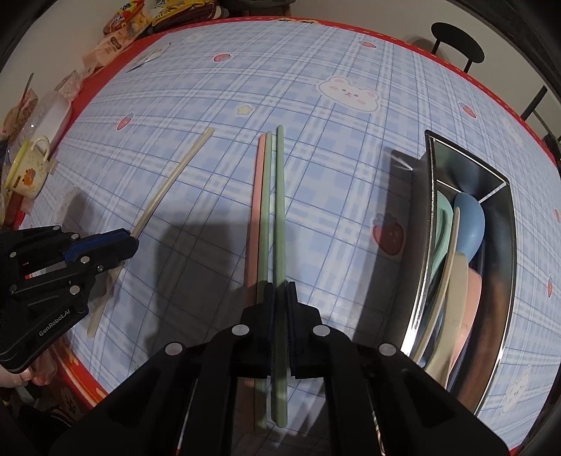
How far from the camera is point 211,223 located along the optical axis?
0.487 ft

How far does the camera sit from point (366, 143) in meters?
0.16

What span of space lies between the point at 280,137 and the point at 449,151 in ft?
0.44

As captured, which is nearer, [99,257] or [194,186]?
[99,257]

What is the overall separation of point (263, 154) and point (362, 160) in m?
0.08

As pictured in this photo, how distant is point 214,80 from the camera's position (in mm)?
203

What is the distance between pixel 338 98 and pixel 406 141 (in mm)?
78

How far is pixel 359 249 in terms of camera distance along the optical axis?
135 mm

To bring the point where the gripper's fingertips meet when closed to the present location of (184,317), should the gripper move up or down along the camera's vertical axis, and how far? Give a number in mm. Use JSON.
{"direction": "down", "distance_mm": 21}

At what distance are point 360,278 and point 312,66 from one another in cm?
23.9

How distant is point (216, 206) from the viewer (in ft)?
0.50

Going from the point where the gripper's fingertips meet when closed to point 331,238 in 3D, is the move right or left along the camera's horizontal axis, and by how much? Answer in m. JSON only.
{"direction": "right", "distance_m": 0.033}

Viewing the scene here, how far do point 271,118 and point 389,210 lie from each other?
126 mm

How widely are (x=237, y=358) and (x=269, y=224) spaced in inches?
3.65

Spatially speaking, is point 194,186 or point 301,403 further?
point 194,186

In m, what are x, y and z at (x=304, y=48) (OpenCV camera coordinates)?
(0.035, -0.254, 0.215)

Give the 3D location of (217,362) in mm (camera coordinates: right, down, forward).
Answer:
(-21, 44, 61)

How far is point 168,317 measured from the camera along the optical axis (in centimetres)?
13.1

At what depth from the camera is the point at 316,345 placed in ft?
0.25

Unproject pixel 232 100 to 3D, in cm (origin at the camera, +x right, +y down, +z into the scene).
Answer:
(-4.7, -13.4, 18.6)

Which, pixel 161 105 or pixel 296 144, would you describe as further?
pixel 161 105

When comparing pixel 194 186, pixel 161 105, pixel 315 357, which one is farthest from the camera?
pixel 161 105

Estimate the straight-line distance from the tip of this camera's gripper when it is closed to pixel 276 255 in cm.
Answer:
2.4

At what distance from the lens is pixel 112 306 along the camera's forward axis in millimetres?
135

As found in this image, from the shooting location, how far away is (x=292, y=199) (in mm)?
148

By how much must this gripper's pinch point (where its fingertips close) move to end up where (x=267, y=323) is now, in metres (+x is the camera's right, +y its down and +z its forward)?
(-0.006, 0.001, -0.045)

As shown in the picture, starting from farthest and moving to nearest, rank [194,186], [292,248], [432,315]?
[194,186], [292,248], [432,315]
